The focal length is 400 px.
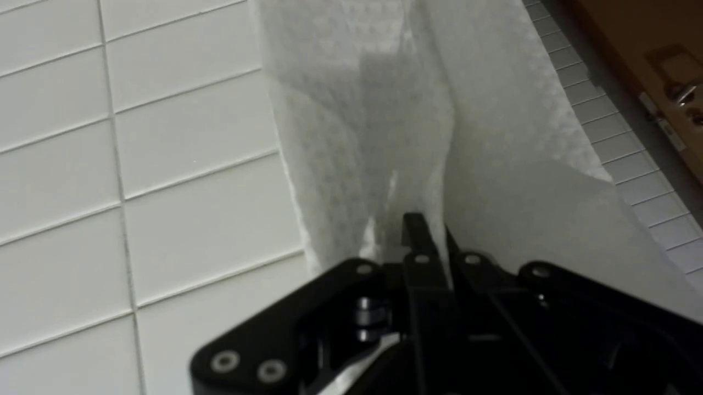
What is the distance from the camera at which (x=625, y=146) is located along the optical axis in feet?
4.224

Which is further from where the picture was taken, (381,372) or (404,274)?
(404,274)

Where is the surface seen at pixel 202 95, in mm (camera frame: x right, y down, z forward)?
(-117, -80, 316)

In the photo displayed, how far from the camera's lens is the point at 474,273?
11.9 centimetres

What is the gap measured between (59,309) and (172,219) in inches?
3.65

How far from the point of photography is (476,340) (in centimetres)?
9.1

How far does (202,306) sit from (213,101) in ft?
0.508

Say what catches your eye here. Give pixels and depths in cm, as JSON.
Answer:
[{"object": "curtain", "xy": [362, 137], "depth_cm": 20.4}]

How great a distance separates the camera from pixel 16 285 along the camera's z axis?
0.915ft

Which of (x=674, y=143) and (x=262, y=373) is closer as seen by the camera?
(x=262, y=373)

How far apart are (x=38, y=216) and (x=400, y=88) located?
0.910 ft

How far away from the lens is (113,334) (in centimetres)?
26.2

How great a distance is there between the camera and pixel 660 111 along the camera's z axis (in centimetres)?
118.3

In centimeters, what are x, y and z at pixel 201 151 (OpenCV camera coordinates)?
(-11.2, -3.4, 30.0)

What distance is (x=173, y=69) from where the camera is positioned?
32.8 cm

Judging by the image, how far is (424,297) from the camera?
3.89 inches

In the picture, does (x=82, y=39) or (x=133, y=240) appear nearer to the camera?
(x=133, y=240)

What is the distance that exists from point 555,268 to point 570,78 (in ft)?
4.967
